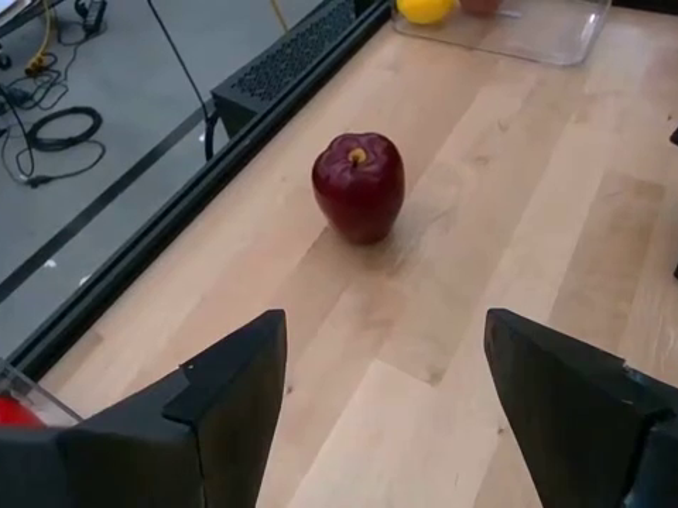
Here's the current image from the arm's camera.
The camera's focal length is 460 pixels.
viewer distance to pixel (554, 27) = 525 mm.
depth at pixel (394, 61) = 529 mm.
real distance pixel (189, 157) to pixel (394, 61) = 1421 mm.
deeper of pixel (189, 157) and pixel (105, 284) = Pixel (189, 157).
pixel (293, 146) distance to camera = 460 mm.
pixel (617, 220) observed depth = 365 mm.
